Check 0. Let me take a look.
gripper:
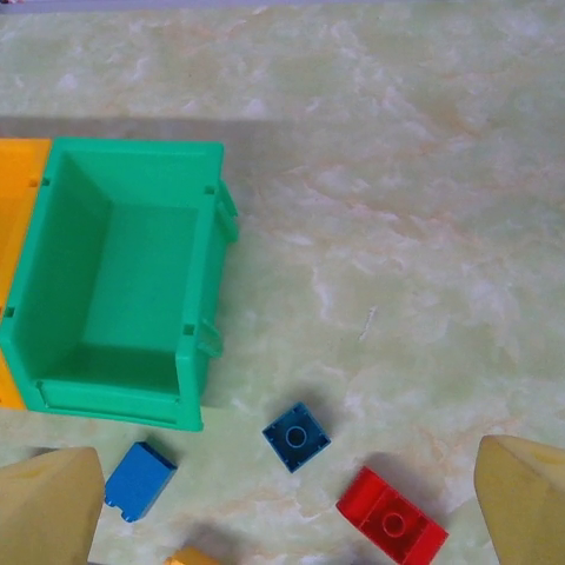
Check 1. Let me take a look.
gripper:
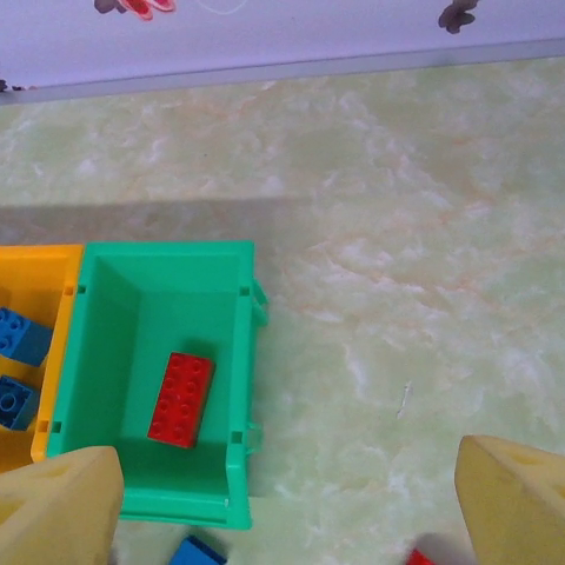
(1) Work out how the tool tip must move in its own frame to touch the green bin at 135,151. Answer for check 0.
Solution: Left 9.7 centimetres, up 2.5 centimetres and forward 24.0 centimetres.
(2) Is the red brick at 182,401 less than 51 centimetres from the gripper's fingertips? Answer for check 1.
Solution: Yes.
